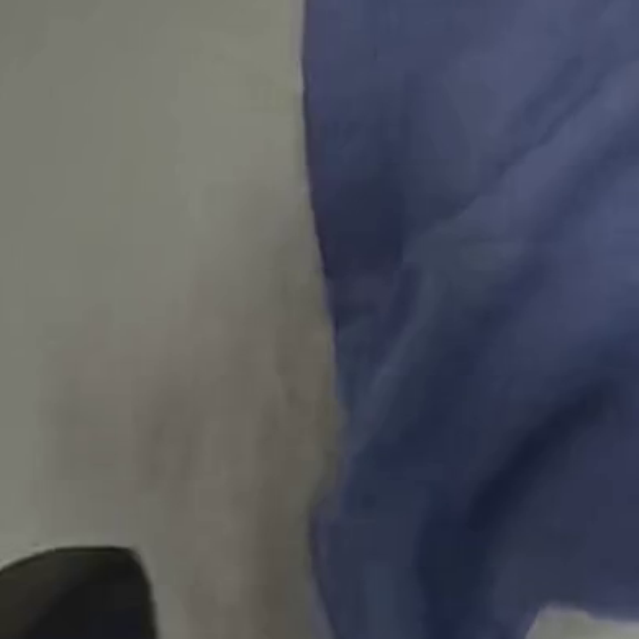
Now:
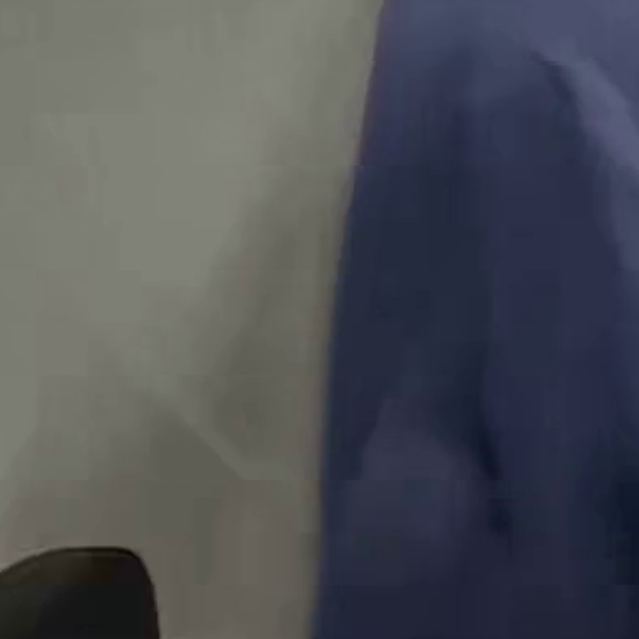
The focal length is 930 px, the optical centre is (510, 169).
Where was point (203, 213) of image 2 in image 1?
out of view
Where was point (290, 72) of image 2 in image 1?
out of view
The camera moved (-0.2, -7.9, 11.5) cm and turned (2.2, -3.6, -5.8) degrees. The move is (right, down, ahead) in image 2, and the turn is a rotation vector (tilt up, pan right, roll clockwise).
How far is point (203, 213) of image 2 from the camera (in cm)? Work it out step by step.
Match in image 1: out of view, so can't triangulate
Depth by eye ≈ 18.4 cm
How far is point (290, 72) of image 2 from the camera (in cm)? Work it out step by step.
Match in image 1: out of view, so can't triangulate
Depth by eye ≈ 20.5 cm
